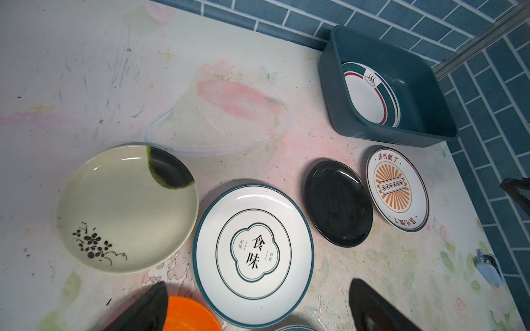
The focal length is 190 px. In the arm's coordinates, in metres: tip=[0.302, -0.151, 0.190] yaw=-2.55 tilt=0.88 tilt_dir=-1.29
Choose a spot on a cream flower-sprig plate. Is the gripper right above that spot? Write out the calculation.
Cream flower-sprig plate: pixel (126, 209)
Spot straight below the gripper: (209, 269)
Gap right in the image ≈ -0.112 m
Gap up in the image ≈ 0.069 m
Image right, in the arm's axes = (cos(yaw), sin(yaw)) = (cos(-2.55), sin(-2.55)) = (-0.830, -0.558)
Image up, in the arm's axes = (-sin(yaw), cos(yaw)) = (0.558, -0.830)
Move = gap right × image right + gap up × image up = -0.112 × (-0.830, -0.558) + 0.069 × (0.558, -0.830) = (0.131, 0.005) m
Target = tip + move = (0.302, -0.151) + (0.131, 0.005) = (0.433, -0.146) m
Length of the move = √(0.131² + 0.005²) = 0.131 m
Lined up (within 0.02 m)? 0.131 ≥ 0.02, so no
